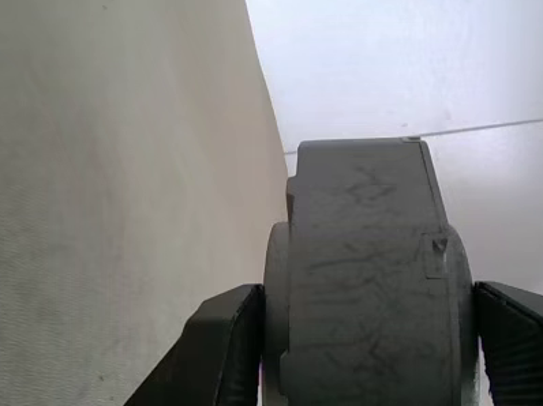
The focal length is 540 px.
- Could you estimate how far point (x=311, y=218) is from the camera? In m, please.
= 0.103
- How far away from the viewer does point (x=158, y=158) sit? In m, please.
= 0.256
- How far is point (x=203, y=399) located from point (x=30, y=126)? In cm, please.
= 11.3
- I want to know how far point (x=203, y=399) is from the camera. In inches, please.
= 2.6
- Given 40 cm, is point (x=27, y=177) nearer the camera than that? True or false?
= True
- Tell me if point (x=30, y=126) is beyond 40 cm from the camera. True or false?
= False
